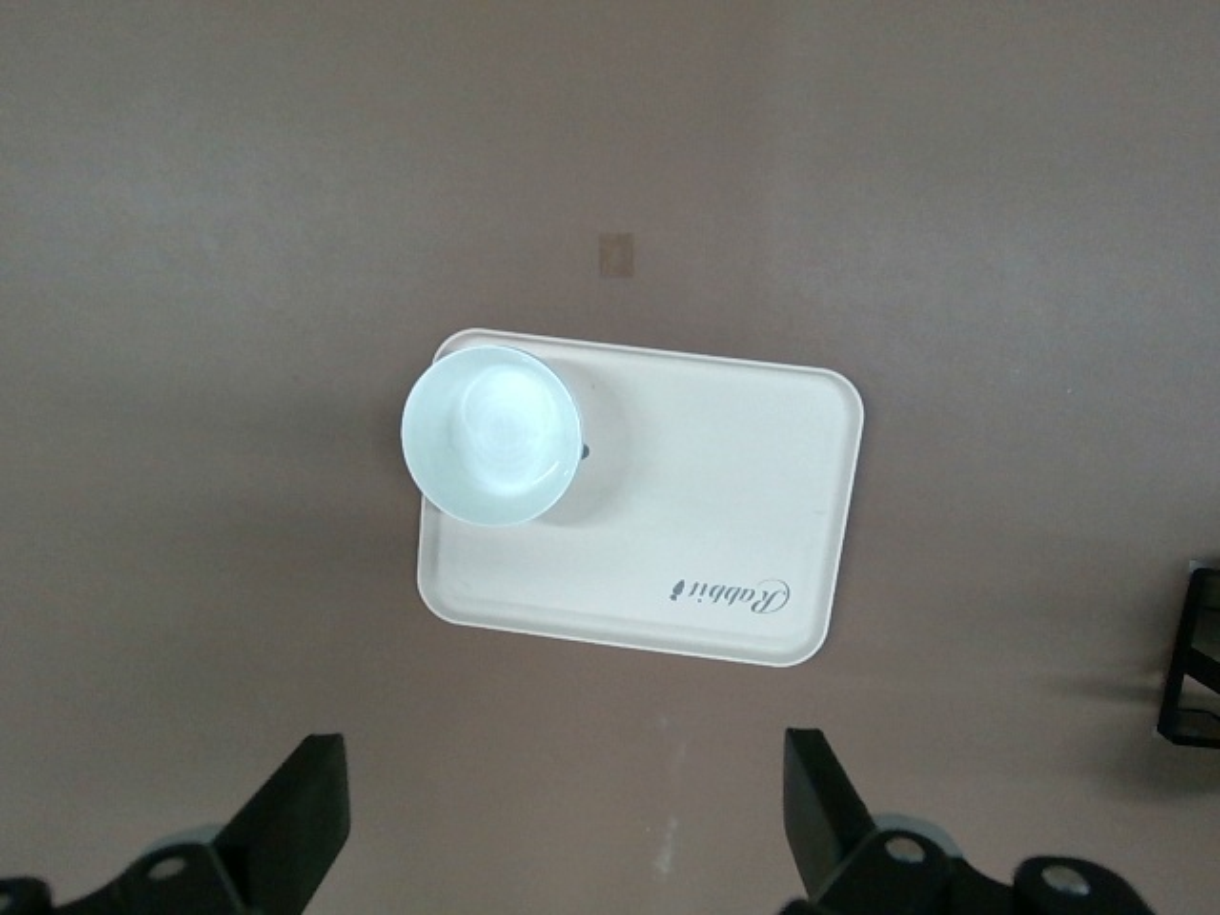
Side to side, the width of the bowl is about 4.7 inches.
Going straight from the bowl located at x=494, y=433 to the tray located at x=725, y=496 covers 6.8 inches.
